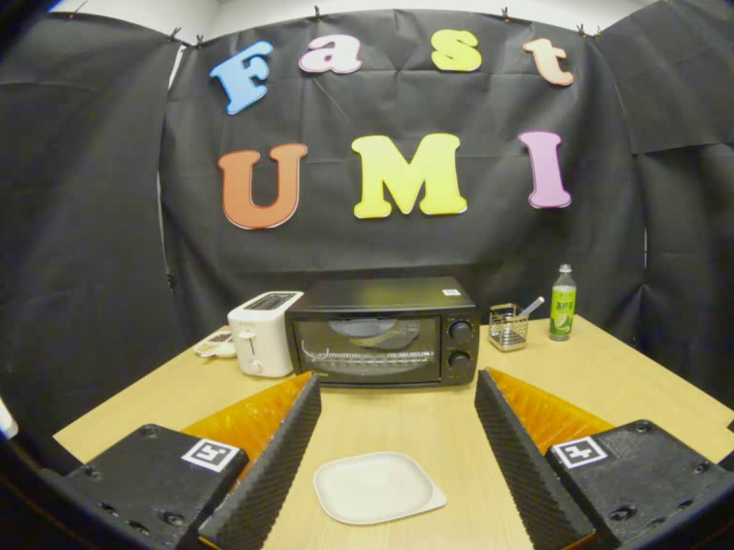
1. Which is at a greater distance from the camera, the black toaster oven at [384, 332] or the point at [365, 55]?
point at [365, 55]
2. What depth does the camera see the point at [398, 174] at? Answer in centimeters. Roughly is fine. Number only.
94
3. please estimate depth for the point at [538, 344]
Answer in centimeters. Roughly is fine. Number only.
65
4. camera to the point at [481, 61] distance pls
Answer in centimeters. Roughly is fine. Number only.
85
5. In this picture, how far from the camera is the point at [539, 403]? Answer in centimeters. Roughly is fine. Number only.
10
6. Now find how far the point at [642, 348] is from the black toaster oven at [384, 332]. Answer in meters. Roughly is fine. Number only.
1.07
